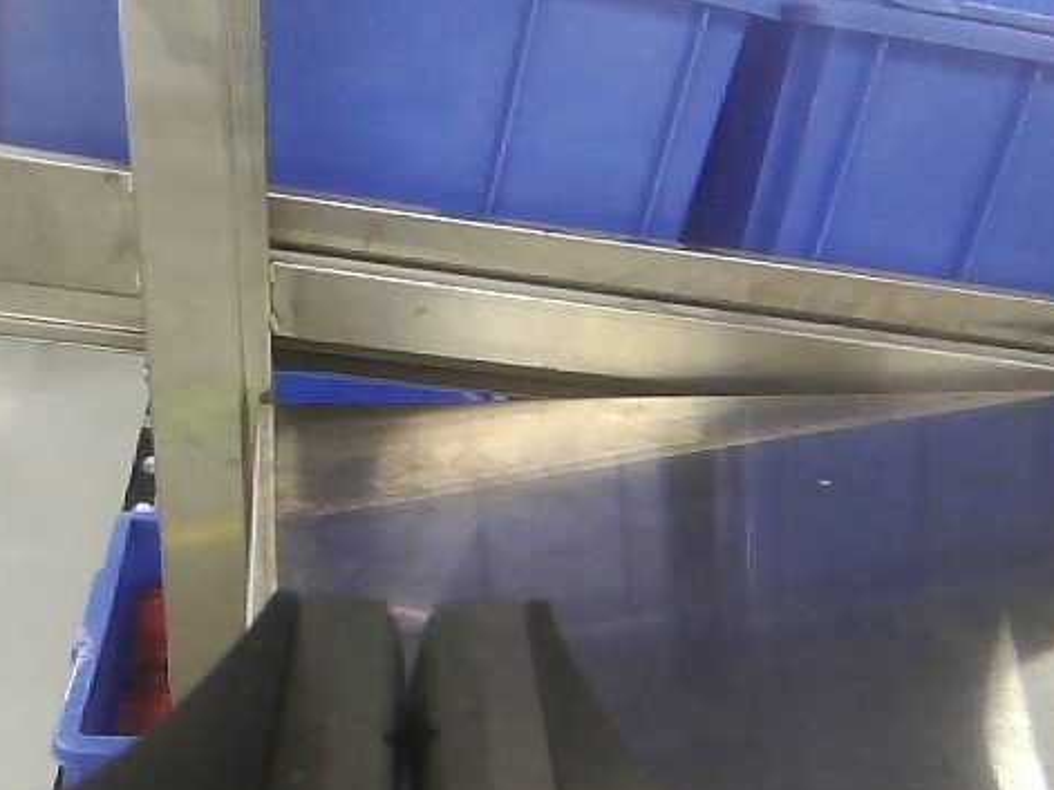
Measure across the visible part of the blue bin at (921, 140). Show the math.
True size ≈ 15.0 cm
Endpoints: (903, 271), (940, 16)
Size in the image = √((940 - 903)² + (271 - 16)²) = 258 px
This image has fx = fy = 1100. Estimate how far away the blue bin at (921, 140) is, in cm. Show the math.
Distance from the camera = focal length · true size / size in the image = 1100 · 15.0 / 258 = 64.0 cm
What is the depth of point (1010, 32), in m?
0.633
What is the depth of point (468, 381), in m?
0.623
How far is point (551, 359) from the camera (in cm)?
61.0
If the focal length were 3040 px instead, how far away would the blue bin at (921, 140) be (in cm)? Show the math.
Distance from the camera = focal length · true size / size in the image = 3040 · 15.0 / 258 = 176.7 cm
